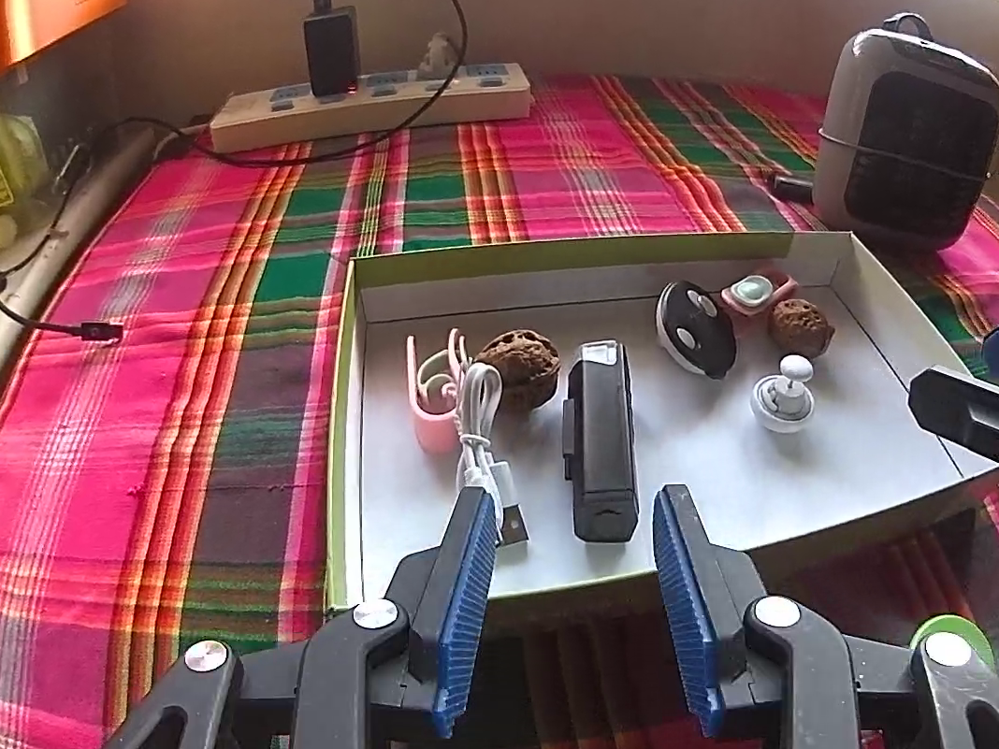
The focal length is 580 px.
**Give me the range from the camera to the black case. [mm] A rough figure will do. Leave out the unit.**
177

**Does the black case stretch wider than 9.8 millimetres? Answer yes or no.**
Yes.

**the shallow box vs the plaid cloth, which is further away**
shallow box

